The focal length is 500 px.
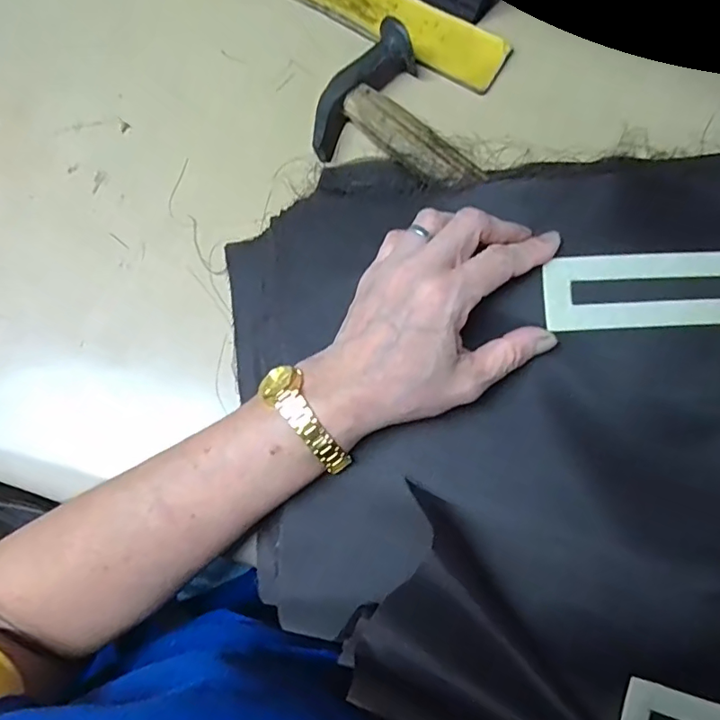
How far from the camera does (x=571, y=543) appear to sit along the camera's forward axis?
275 mm

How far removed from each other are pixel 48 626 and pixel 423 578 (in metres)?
0.181

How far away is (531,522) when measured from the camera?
0.911 ft

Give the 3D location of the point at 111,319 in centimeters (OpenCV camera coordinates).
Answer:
(-17.7, -2.8, 37.5)

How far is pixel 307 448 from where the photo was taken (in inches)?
10.40

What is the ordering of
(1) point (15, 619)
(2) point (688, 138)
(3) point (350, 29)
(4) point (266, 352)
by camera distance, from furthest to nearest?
1. (3) point (350, 29)
2. (2) point (688, 138)
3. (4) point (266, 352)
4. (1) point (15, 619)

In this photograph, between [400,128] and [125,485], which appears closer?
[125,485]

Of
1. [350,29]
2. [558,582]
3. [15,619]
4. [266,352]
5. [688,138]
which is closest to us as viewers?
[15,619]

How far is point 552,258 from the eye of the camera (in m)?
0.280

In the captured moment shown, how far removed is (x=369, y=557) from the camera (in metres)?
0.276

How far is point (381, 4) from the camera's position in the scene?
412 mm

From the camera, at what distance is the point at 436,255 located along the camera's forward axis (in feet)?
0.857

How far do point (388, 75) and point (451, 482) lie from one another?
1.012ft

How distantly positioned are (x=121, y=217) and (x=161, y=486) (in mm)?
215

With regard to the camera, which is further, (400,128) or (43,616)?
(400,128)

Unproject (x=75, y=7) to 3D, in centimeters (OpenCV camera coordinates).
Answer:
(-21.1, -26.3, 40.1)

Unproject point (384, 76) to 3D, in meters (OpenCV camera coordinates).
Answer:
(0.020, -0.215, 0.390)

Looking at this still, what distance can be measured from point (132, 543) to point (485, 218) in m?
0.246

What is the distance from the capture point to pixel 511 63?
0.391 m

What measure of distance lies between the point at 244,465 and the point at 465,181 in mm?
225

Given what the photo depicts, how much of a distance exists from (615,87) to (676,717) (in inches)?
16.59

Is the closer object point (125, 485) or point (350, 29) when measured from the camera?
point (125, 485)

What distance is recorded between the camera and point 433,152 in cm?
34.6
